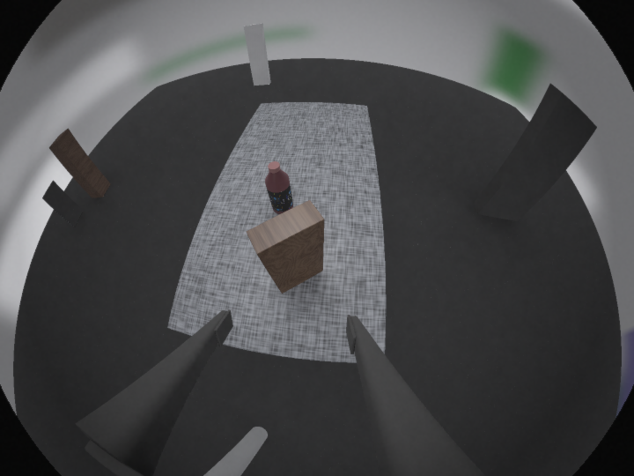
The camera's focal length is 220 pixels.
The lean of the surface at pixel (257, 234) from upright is 90 degrees.
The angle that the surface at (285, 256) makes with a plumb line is 0 degrees.
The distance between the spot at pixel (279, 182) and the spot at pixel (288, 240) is 9.9 inches.
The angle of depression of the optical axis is 61 degrees.
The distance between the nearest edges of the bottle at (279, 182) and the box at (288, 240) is 6.4 inches.
